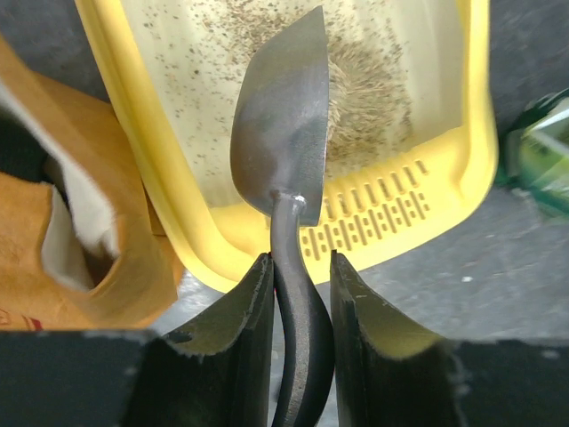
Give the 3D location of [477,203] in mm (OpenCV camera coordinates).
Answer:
(165, -9, 317)

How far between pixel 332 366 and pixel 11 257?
150 mm

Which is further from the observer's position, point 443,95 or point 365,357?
point 443,95

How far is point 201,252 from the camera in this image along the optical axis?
0.925 feet

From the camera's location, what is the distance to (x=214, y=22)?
1.161 feet

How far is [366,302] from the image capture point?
9.4 centimetres

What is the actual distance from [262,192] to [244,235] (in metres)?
0.133

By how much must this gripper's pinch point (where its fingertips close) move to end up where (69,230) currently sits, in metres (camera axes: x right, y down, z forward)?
(-0.104, -0.011, 0.029)

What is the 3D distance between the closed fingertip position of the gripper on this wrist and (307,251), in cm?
14.9

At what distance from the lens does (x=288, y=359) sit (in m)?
0.116

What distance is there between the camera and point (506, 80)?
400mm

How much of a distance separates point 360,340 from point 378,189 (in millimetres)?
245

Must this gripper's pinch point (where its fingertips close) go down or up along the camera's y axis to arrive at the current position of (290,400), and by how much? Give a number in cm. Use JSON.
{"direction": "down", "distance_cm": 3.3}

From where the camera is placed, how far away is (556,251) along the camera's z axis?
43.2 cm

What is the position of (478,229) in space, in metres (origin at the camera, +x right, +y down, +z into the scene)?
(0.217, 0.017, 0.415)

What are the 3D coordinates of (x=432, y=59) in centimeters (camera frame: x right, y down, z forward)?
(14.1, -14.7, 35.5)

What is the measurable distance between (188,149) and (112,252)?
0.202 meters

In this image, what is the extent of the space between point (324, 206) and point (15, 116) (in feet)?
0.657

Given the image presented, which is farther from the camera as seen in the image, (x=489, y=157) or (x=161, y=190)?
(x=489, y=157)

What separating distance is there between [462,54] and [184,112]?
24.1 centimetres

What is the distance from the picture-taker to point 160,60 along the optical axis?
352 millimetres

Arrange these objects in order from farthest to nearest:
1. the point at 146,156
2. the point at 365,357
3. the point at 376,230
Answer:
1. the point at 376,230
2. the point at 146,156
3. the point at 365,357

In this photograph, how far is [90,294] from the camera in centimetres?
17.6

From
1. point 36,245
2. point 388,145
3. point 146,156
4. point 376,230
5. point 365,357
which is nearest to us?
point 365,357

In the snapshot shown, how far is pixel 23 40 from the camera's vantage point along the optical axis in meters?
0.342

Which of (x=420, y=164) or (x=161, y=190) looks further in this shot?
(x=420, y=164)

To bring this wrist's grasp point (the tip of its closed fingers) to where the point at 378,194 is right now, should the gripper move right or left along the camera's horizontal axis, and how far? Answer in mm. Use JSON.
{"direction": "right", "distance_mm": 67}
